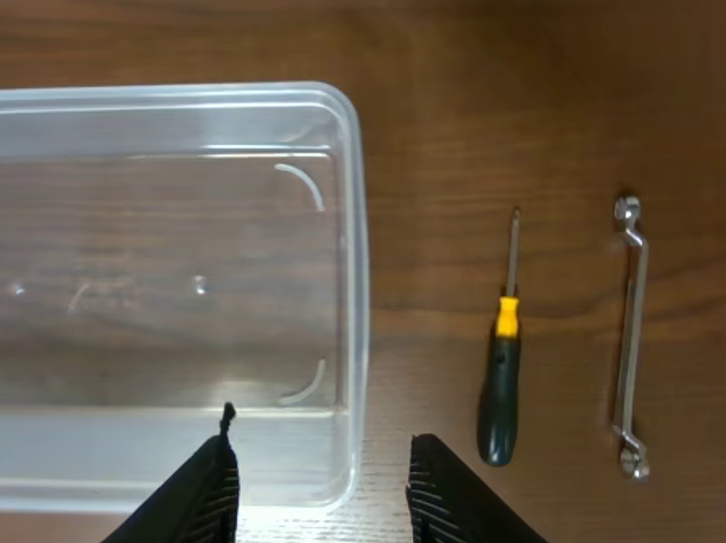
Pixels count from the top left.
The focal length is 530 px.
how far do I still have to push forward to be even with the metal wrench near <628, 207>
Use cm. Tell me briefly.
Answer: 22.2cm or so.
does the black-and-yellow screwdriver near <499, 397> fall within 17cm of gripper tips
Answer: No.
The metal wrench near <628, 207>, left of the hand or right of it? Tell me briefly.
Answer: For the metal wrench near <628, 207>, it's right.
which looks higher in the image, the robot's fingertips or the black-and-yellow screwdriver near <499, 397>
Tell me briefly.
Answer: In the image, the black-and-yellow screwdriver near <499, 397> appears higher than the robot's fingertips.
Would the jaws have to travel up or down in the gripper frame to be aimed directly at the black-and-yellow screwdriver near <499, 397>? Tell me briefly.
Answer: It's down.
